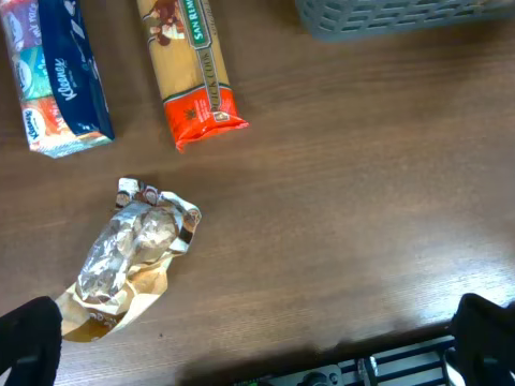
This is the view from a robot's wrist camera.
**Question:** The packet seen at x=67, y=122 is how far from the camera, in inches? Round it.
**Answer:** The camera is separated from the packet seen at x=67, y=122 by 14 in.

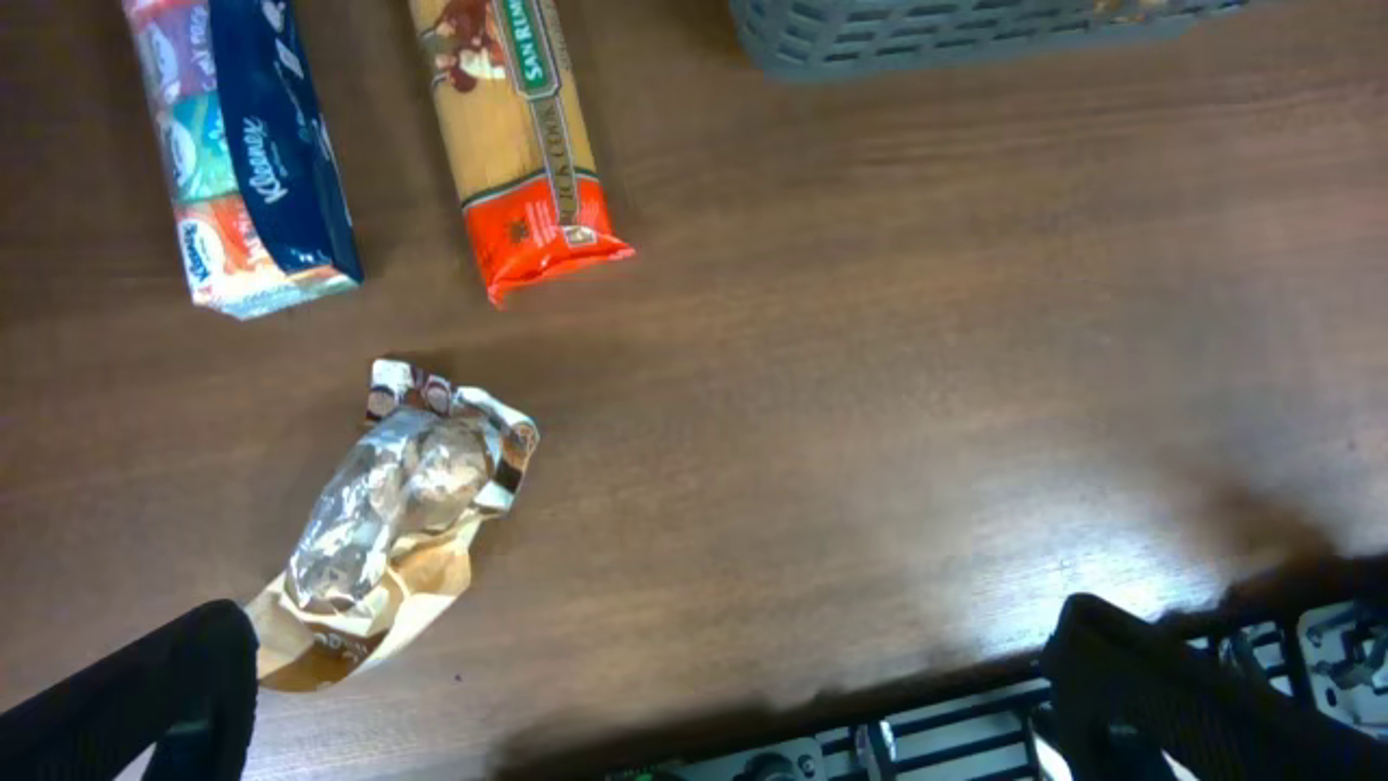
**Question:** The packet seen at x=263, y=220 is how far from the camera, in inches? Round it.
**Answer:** The camera is separated from the packet seen at x=263, y=220 by 14 in.

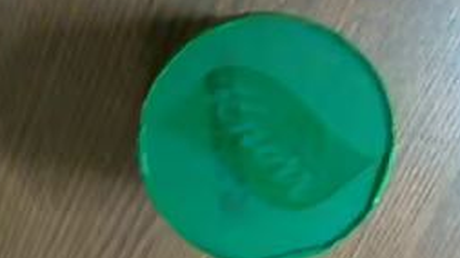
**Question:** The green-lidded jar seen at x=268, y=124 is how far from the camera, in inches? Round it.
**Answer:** The camera is separated from the green-lidded jar seen at x=268, y=124 by 6 in.

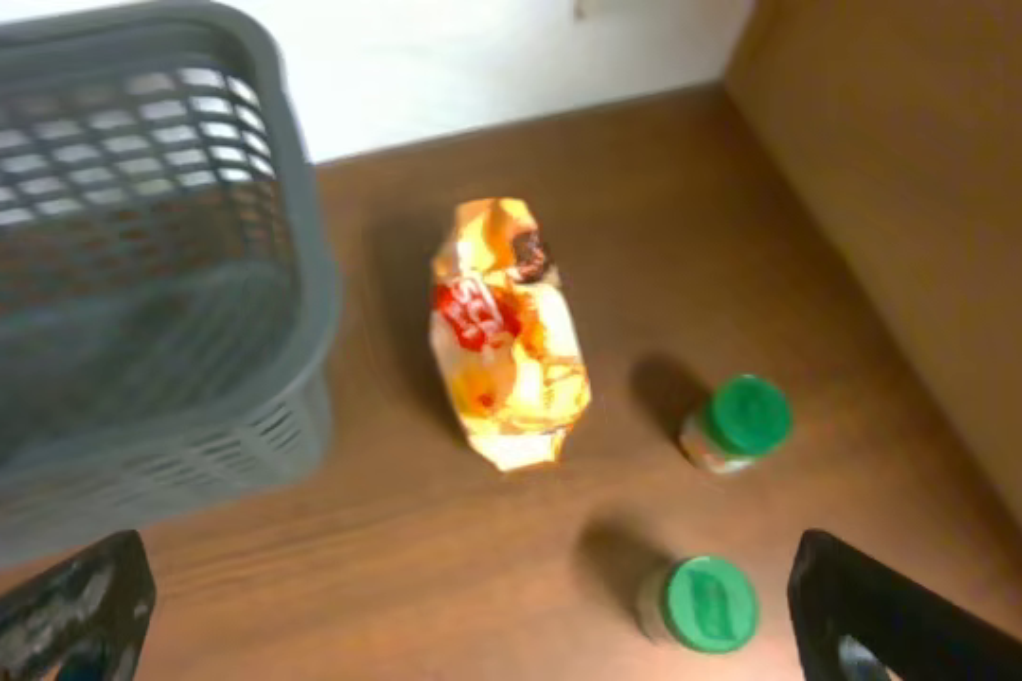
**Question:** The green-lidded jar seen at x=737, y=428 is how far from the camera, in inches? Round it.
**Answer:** The camera is separated from the green-lidded jar seen at x=737, y=428 by 19 in.

